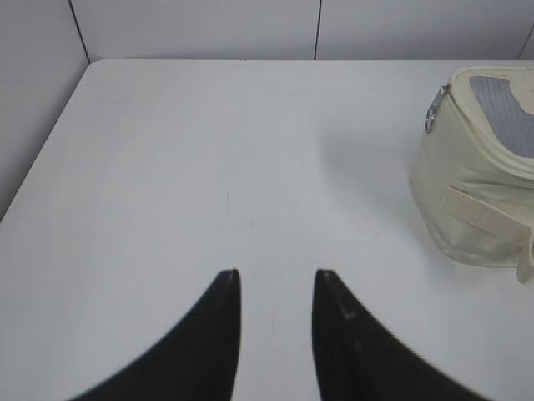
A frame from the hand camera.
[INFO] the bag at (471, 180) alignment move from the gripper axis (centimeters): right 18 and down 6
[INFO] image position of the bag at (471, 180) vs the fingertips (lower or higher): higher
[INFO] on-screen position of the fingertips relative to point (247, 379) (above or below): above
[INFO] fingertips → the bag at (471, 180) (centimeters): 31
